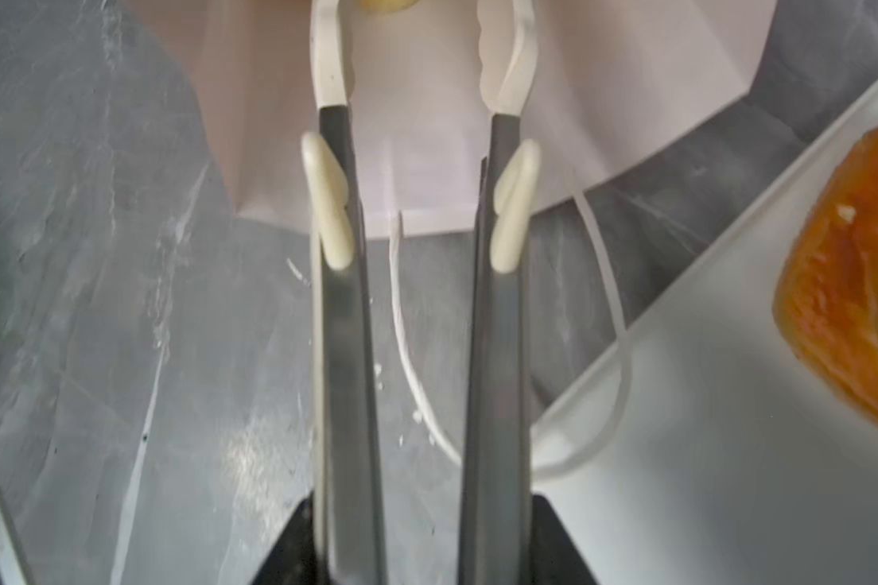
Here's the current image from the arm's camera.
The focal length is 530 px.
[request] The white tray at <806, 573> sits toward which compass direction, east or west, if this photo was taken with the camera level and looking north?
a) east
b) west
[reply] a
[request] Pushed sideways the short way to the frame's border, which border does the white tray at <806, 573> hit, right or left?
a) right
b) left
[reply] a
